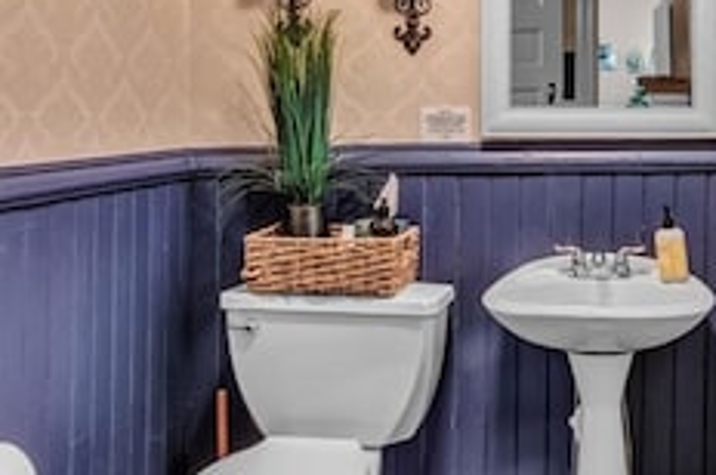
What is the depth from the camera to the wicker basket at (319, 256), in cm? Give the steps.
Edge pixels: (242, 263), (419, 261)
Actual span parallel to the image plane ≈ 39.7 cm
Span in the image = sqrt((419 - 242)^2 + (263 - 261)^2) = 177 px
Focal length ≈ 990 px
Depth = focal length * actual span / span in the image = 990 * 39.7 / 177 = 222.1 cm
